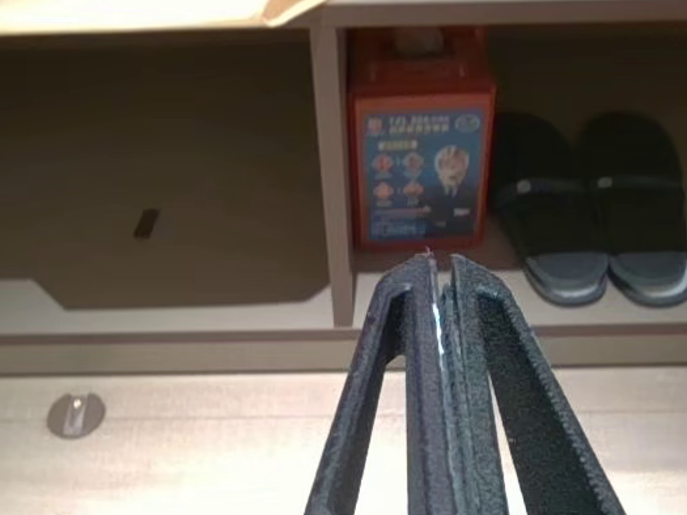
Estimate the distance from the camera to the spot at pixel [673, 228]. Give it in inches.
34.9

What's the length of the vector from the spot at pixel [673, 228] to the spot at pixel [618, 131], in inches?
6.3

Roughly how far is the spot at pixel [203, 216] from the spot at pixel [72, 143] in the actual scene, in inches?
8.5

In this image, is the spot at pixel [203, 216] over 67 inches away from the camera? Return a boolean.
False

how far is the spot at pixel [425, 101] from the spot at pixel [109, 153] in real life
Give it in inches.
17.0

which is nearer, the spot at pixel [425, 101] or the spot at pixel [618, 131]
spot at pixel [425, 101]

